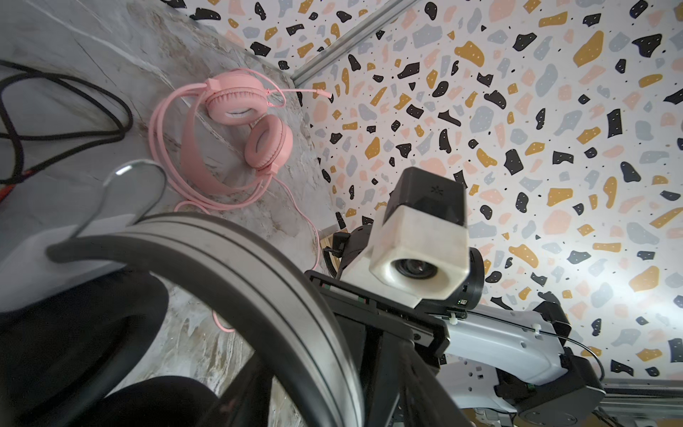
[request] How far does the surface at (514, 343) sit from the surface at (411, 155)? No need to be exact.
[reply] 532 mm.
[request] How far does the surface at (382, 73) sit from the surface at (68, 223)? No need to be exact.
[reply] 711 mm.
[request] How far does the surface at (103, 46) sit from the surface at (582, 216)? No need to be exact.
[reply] 940 mm.
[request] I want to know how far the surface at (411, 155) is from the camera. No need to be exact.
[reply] 689 mm.
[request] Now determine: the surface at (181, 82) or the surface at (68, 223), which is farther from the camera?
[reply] The surface at (181, 82).
